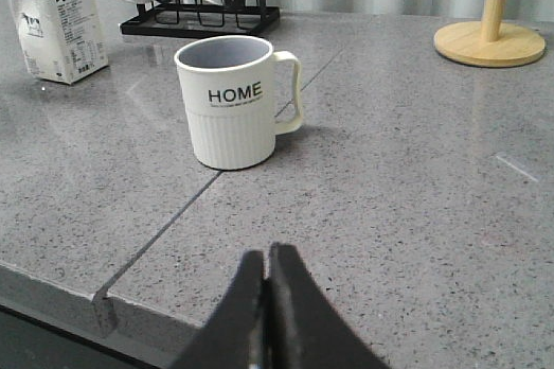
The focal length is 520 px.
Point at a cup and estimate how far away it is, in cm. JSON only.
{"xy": [228, 72], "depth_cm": 40.2}
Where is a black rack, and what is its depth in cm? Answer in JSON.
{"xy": [176, 19], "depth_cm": 85.4}
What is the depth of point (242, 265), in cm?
10.2
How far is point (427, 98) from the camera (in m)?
0.55
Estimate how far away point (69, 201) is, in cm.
43.5
